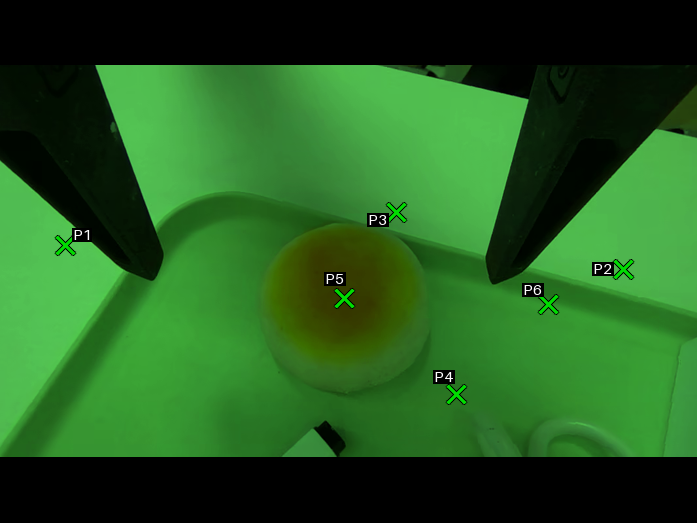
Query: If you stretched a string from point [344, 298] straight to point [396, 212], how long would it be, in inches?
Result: 3.4
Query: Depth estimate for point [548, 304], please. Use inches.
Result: 7.4
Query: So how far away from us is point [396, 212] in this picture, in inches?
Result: 8.5
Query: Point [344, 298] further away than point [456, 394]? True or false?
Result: false
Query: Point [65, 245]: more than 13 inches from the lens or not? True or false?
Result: false
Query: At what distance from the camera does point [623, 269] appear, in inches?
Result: 8.0
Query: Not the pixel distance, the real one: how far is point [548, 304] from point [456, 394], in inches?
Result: 2.4
